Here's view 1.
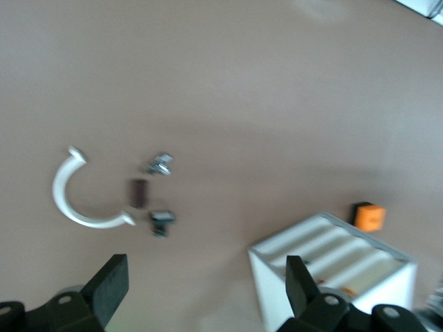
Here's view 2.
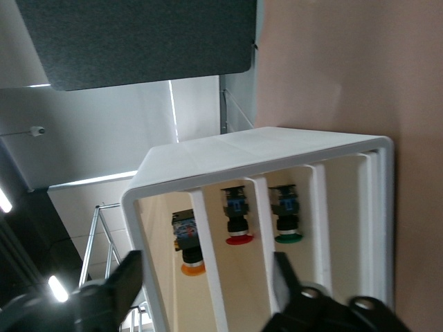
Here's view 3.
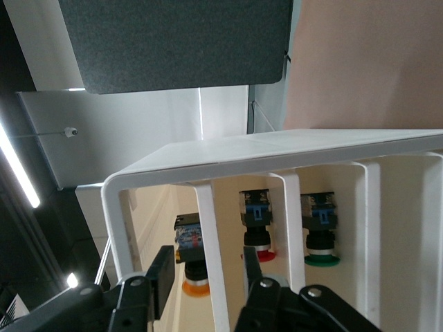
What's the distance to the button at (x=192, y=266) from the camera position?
Its depth is about 26.3 centimetres.
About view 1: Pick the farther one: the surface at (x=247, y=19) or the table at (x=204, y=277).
The table at (x=204, y=277), by depth.
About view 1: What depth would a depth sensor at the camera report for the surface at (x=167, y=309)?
Estimated at 72.3 centimetres.
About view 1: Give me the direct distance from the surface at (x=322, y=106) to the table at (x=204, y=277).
approx 57.7 centimetres
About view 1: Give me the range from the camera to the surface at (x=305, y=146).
About 76.0 centimetres.
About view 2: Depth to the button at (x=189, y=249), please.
Depth: 33.1 centimetres.
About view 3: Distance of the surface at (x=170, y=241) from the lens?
Close to 32.0 centimetres.
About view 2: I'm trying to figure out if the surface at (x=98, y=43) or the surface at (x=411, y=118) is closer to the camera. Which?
Pretty sure it's the surface at (x=411, y=118).
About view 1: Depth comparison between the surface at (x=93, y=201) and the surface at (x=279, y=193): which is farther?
That would be the surface at (x=279, y=193).
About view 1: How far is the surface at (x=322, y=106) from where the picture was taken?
74.4 centimetres or so.
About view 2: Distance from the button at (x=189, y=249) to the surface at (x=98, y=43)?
Estimated: 255.4 centimetres.
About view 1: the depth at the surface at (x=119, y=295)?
Depth: 13.9 centimetres.
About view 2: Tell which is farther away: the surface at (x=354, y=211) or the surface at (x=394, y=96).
I think the surface at (x=354, y=211).
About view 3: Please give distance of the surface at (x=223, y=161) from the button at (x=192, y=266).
About 12.9 centimetres, straight-line.
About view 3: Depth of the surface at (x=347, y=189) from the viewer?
It's roughly 25.1 centimetres from the lens.
